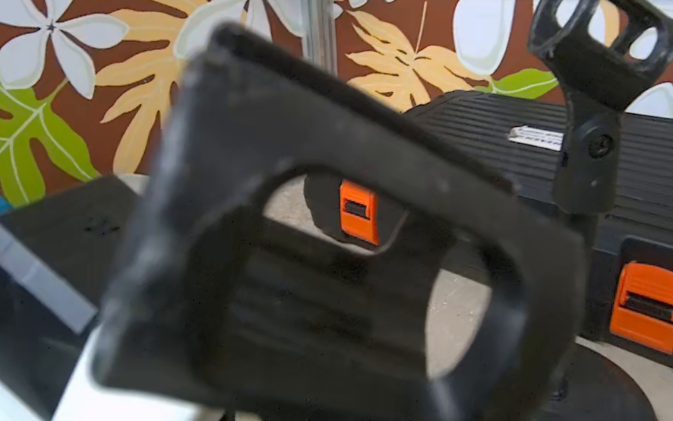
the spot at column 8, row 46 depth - 53.6 centimeters
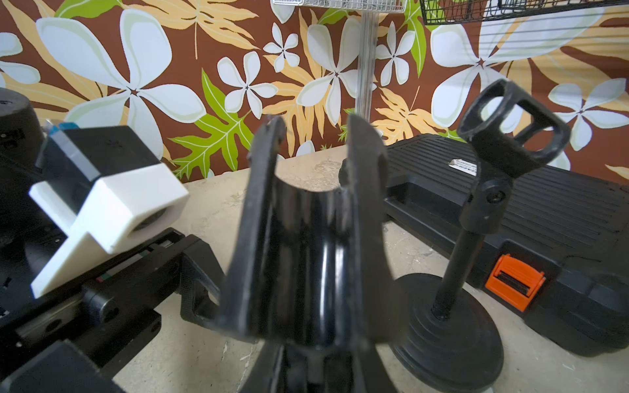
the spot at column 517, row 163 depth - 13.3 centimeters
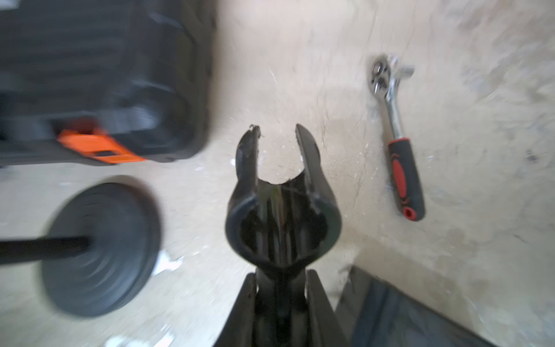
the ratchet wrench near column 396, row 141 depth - 17.7 centimeters
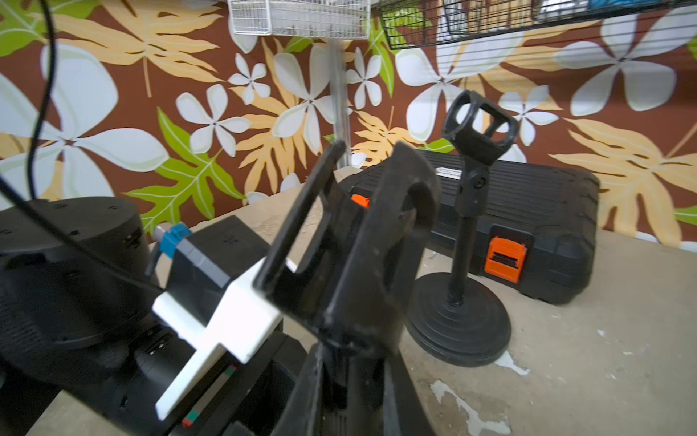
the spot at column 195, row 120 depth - 52.0 centimeters
